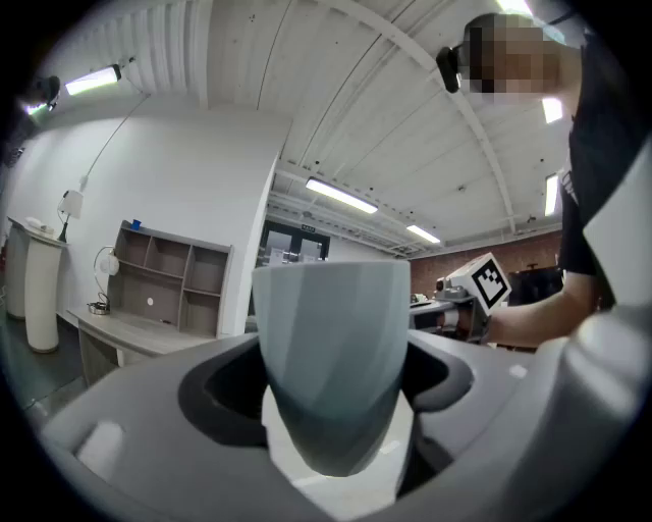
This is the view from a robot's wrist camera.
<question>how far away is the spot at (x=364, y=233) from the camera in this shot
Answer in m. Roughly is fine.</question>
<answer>Close to 4.2 m.</answer>
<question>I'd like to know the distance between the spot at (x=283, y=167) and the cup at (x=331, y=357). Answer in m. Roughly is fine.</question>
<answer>Roughly 2.4 m in a straight line.</answer>
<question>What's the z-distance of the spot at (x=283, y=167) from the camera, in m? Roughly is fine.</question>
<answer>It's 2.0 m away.</answer>
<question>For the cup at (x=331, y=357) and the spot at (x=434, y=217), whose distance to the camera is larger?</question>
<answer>The spot at (x=434, y=217) is more distant.</answer>
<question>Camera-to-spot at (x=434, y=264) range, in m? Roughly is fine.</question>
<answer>It's 4.3 m away.</answer>
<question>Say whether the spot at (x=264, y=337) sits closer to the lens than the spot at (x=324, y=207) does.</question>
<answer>Yes</answer>
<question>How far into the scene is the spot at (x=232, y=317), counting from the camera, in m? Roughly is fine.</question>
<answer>0.9 m from the camera.</answer>
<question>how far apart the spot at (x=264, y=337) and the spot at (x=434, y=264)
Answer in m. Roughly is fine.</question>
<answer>Somewhere around 5.4 m.</answer>
